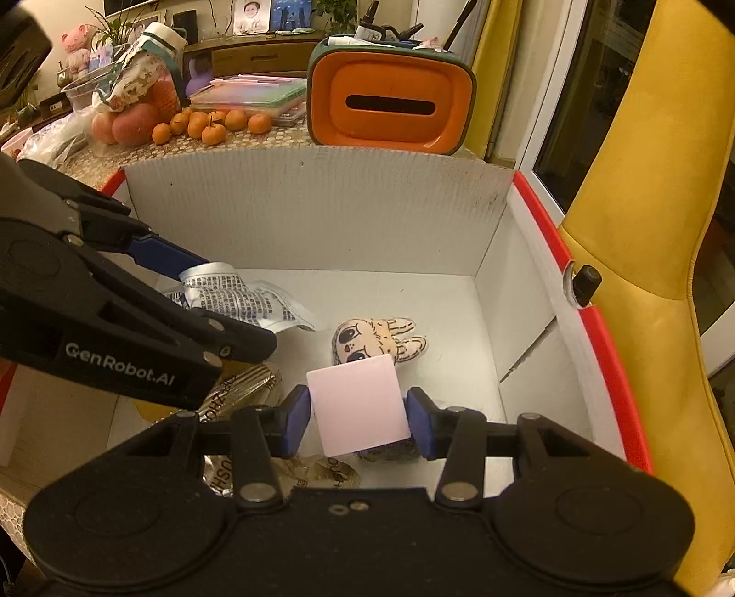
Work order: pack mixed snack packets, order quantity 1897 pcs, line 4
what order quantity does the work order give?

1897 pcs

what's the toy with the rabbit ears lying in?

The open white box

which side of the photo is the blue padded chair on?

Right side, but it's yellow, not blue

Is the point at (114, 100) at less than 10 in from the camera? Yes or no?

no

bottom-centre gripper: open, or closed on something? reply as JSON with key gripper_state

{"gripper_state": "closed on something"}

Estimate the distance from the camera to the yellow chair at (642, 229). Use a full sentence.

Looking through the camera, the yellow chair at (642, 229) is about 10.1 in away.

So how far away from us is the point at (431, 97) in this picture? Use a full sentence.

Looking through the camera, the point at (431, 97) is about 12.6 in away.

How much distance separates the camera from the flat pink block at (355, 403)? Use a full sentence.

In camera coordinates, the flat pink block at (355, 403) has a depth of 5.2 in.

